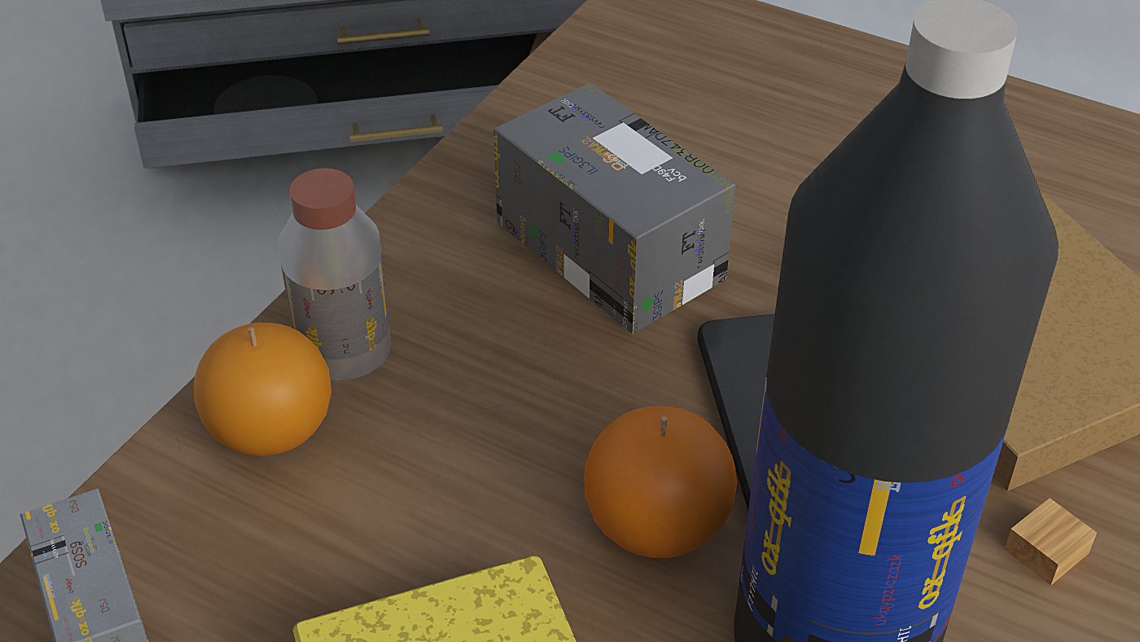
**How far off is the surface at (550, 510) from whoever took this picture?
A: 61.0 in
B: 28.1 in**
B

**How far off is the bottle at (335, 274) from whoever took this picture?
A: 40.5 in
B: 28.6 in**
B

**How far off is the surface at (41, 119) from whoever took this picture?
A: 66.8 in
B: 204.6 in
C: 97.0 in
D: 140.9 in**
C

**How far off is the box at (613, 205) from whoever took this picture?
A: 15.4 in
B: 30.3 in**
B

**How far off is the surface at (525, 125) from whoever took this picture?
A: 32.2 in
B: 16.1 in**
A

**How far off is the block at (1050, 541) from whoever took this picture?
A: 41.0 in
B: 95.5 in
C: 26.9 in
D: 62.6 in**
C

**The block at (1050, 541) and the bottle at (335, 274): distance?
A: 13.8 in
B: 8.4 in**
A

